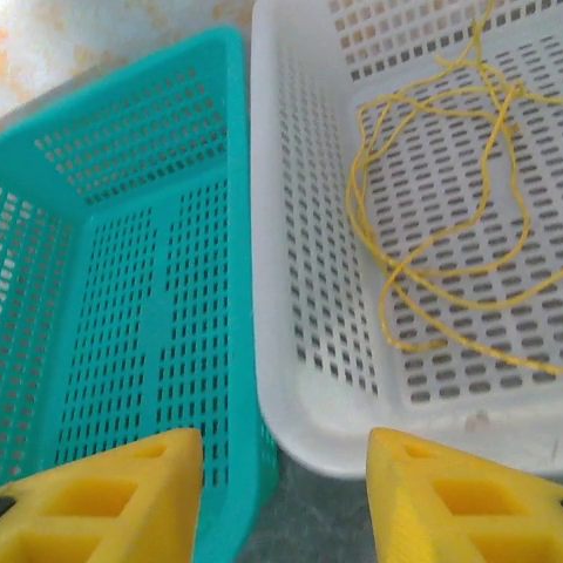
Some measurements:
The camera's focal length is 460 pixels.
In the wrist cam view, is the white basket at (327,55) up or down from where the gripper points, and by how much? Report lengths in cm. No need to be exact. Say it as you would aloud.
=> Up seven centimetres.
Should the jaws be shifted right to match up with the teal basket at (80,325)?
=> No.
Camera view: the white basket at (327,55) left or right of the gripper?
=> Right.
